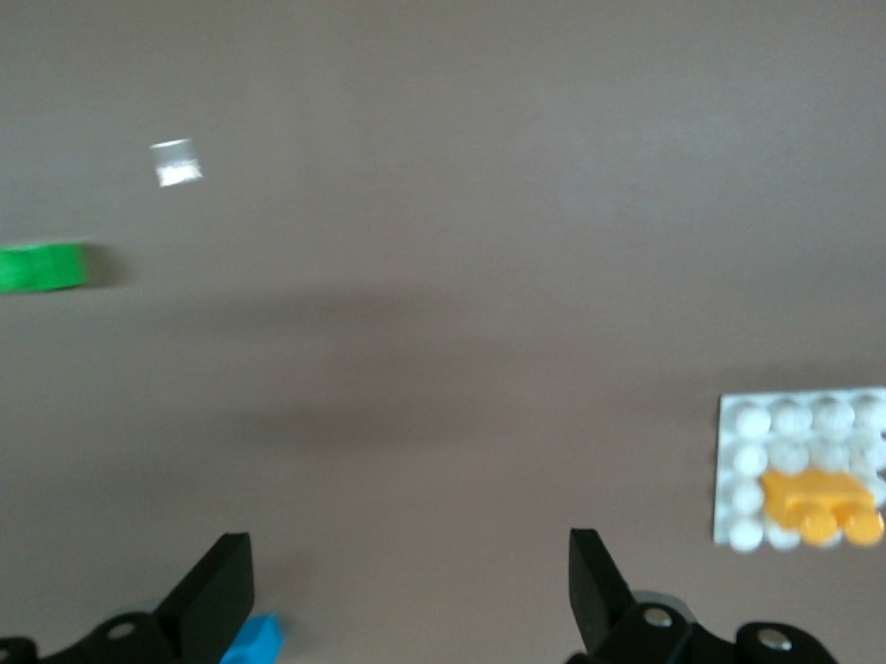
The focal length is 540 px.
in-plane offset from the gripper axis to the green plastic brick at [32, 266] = Left by 0.27m / up by 0.09m.
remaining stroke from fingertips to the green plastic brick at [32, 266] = 0.20m.
